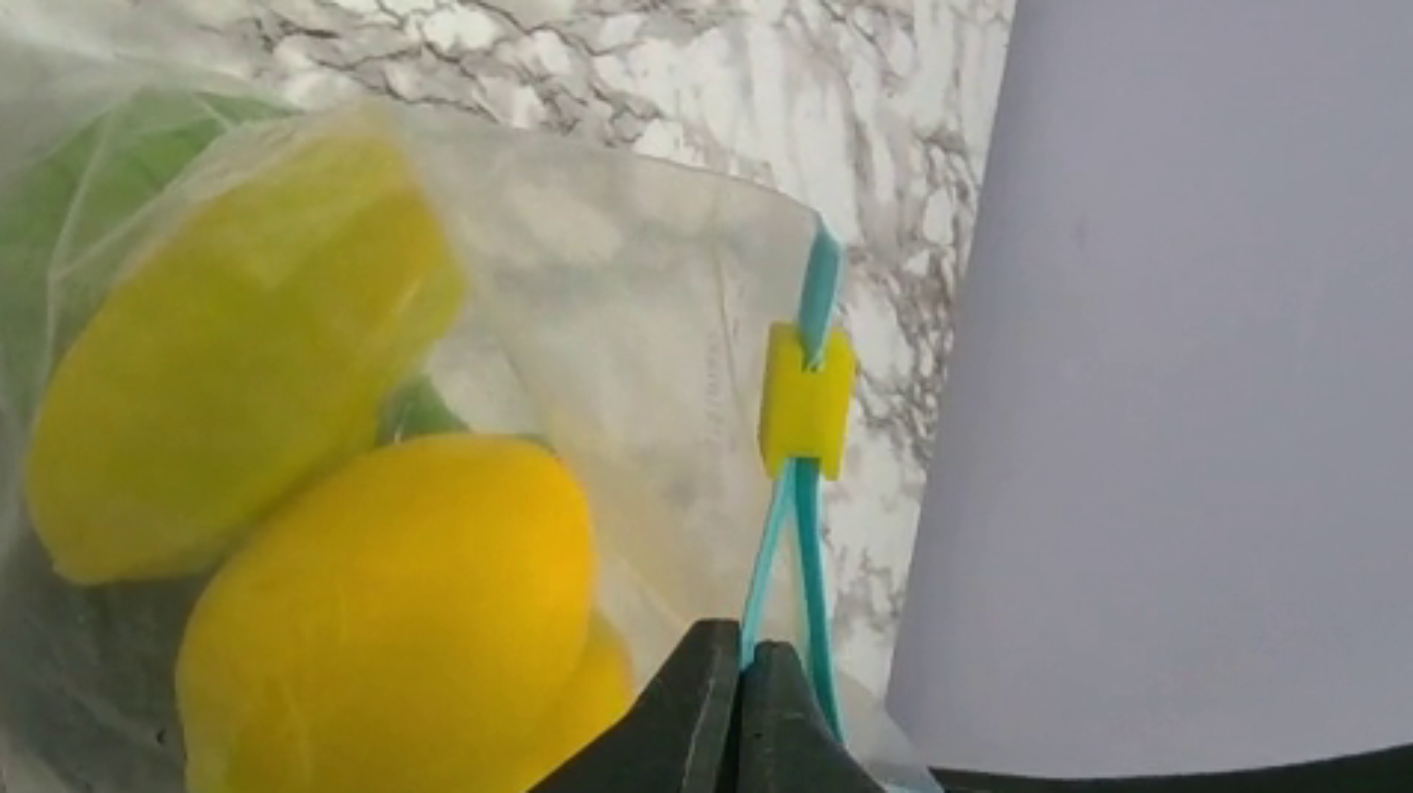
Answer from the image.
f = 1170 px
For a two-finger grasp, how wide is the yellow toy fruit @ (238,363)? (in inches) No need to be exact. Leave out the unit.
2
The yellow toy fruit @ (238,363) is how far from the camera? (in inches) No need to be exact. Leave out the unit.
8
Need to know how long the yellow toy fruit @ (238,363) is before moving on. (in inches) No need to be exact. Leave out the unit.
4
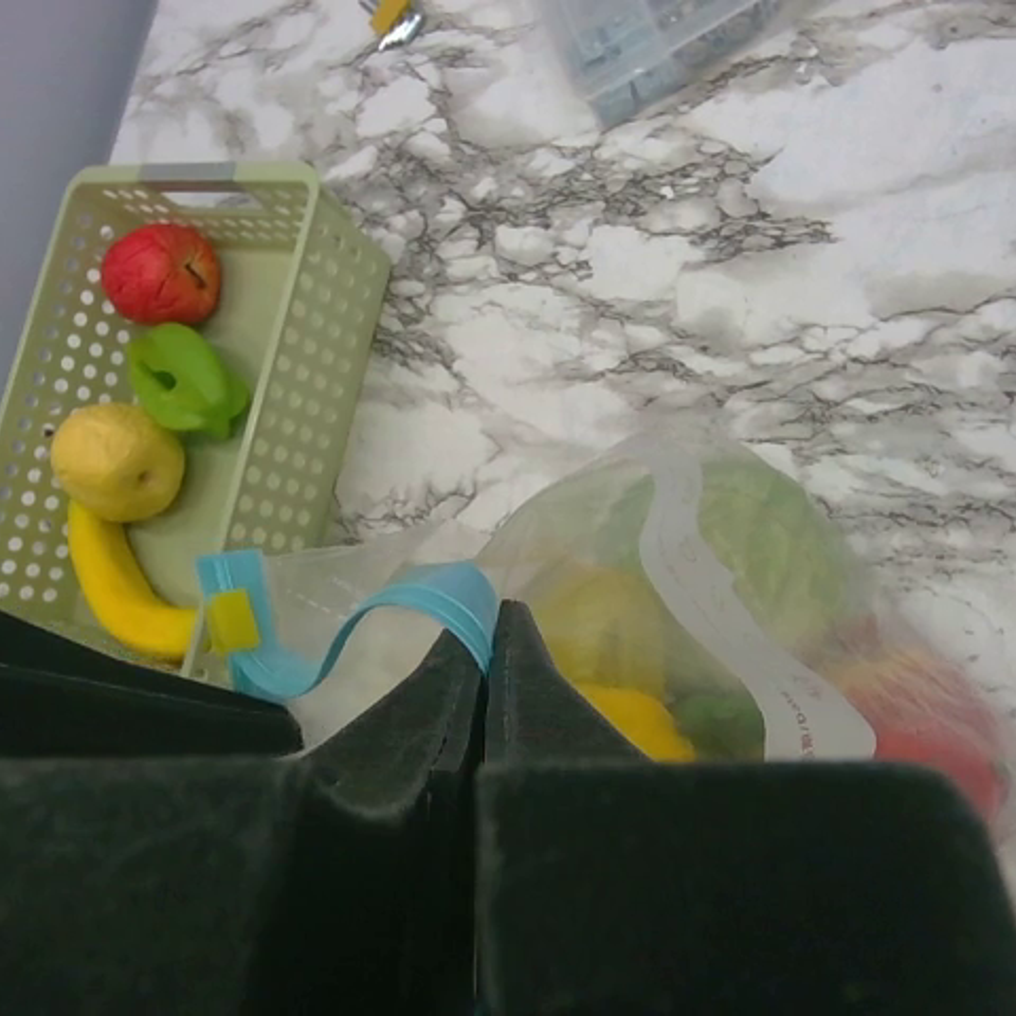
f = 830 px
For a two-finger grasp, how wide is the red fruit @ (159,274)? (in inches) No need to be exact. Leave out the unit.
3
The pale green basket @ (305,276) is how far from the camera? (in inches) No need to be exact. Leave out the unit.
17
